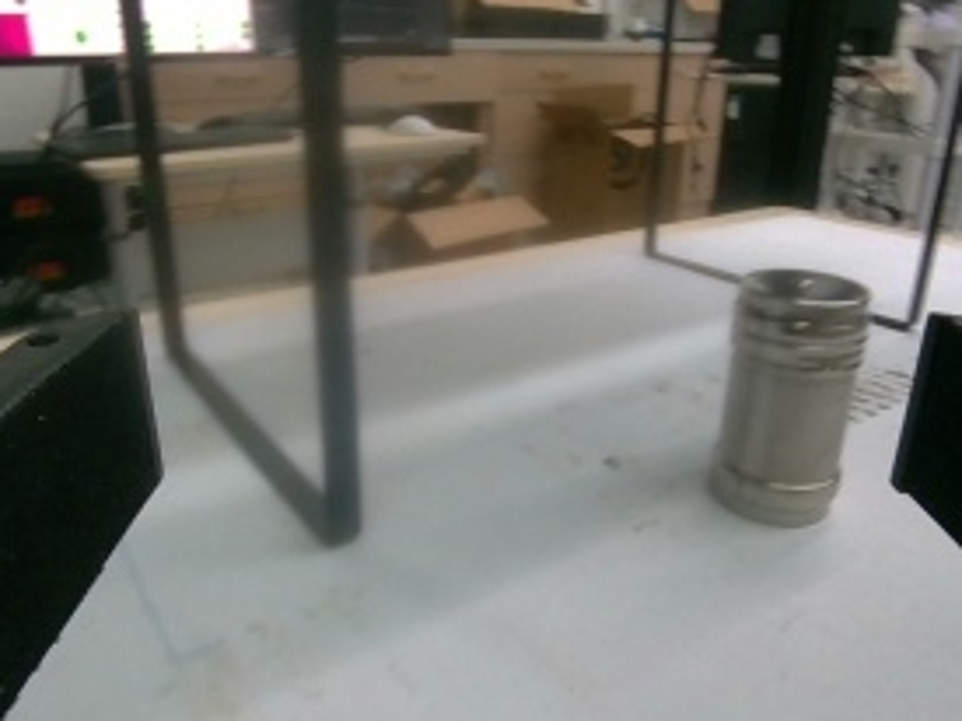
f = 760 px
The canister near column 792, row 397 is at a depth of 0.241 metres.
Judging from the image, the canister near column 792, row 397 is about 0.084 metres long.
